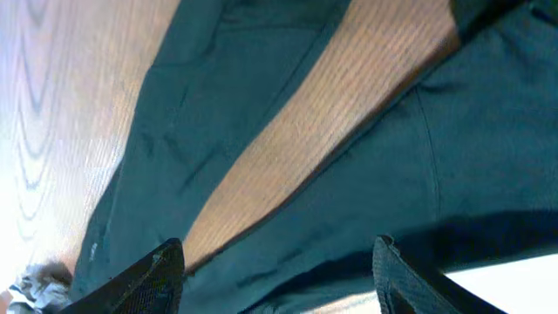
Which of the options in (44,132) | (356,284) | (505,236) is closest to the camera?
(505,236)

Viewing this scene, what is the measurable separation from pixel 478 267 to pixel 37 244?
78.4cm

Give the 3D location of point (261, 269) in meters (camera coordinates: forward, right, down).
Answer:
(0.303, -0.016, 0.122)

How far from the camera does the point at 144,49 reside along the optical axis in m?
0.28

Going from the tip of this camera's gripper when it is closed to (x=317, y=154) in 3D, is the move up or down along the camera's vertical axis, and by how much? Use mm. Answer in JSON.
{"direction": "up", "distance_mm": 36}

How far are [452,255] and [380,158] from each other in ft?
0.29

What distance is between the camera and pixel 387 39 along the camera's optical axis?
0.18 meters

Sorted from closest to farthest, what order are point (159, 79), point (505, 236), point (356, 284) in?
point (505, 236) → point (356, 284) → point (159, 79)

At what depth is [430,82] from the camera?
0.580ft

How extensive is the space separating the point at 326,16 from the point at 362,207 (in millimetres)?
145

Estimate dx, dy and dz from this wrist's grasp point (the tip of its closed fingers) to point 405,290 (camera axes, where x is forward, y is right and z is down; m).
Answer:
(-0.021, 0.034, 0.000)

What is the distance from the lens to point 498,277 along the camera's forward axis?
0.19m

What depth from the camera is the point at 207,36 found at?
0.794 ft

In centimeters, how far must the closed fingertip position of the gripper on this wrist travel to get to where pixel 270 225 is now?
18.6

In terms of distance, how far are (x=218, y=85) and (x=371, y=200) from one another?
6.43 inches

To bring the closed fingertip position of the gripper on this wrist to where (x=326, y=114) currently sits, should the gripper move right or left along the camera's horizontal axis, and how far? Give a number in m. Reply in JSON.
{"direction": "right", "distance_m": 0.038}

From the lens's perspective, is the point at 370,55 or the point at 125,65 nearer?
the point at 370,55

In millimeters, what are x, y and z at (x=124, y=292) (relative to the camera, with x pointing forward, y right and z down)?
(60, -33, 29)

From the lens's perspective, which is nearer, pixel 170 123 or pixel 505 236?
pixel 505 236

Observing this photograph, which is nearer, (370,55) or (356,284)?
(370,55)

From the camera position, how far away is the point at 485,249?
19.3cm

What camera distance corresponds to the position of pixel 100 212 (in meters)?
0.43

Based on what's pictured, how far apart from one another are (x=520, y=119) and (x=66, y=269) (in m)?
0.75

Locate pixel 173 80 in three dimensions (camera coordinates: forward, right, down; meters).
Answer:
(0.276, -0.101, -0.074)

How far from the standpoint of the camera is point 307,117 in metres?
0.22

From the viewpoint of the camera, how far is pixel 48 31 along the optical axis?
0.34 metres

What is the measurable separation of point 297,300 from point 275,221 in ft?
0.29
